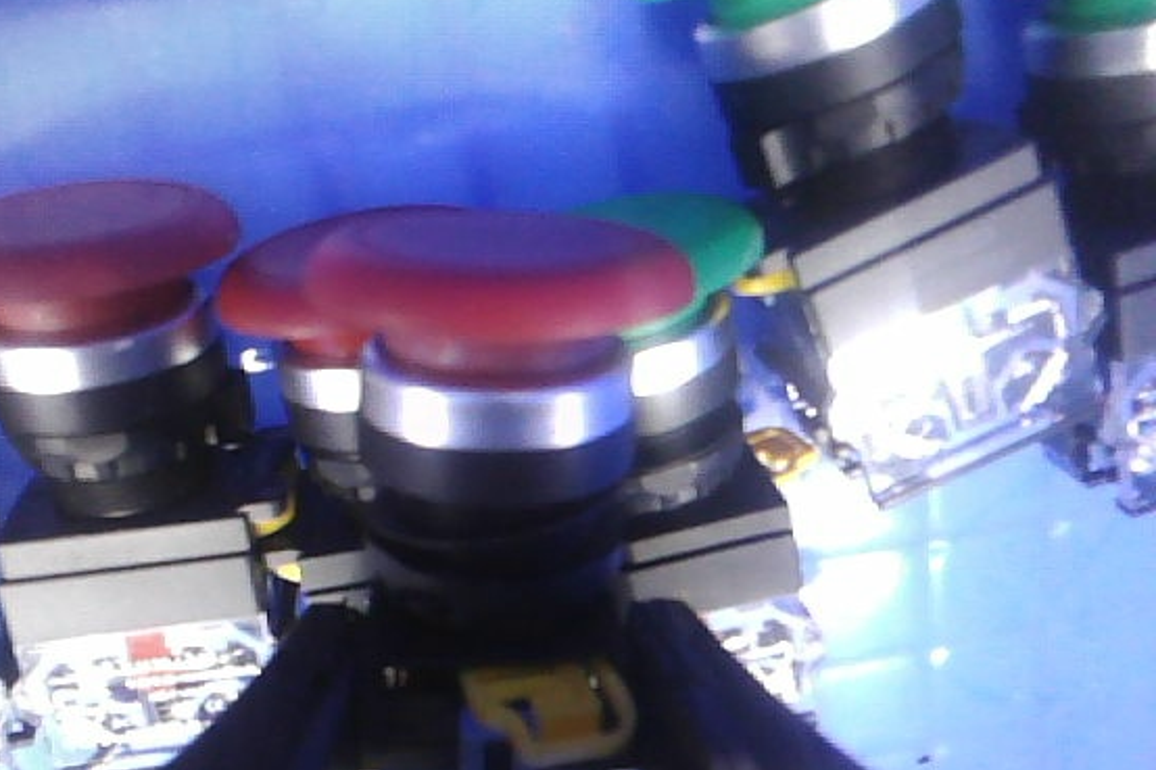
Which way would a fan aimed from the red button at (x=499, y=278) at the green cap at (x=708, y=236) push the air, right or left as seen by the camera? Right
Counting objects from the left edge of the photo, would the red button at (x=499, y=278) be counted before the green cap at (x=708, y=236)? Yes
